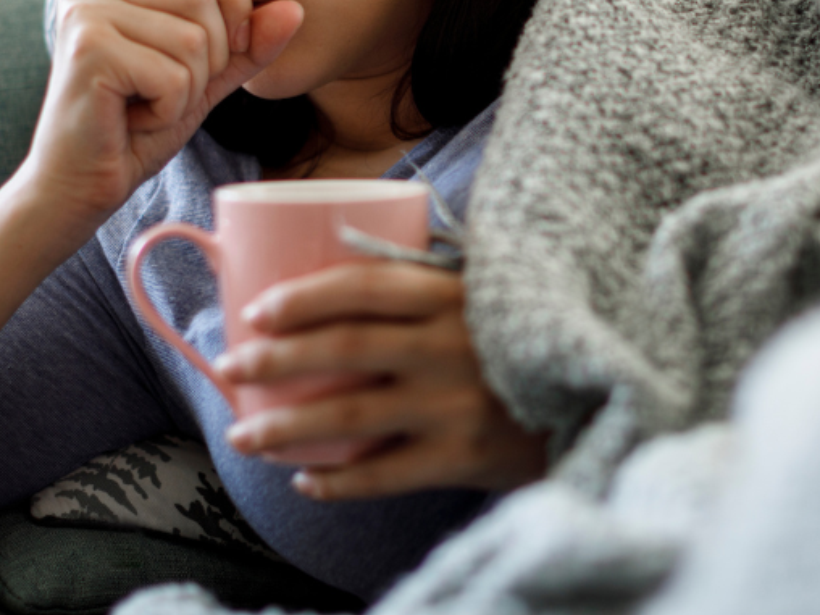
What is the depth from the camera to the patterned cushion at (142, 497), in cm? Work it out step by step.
Opposite edges: (30, 513), (282, 558)
Actual size across the line of sight ≈ 16.6 cm
Size in the image = √((282 - 30)² + (558 - 513)²) = 256 px
Focal length ≈ 1220 px
Depth = focal length × actual size / size in the image = 1220 × 16.6 / 256 = 79.1 cm
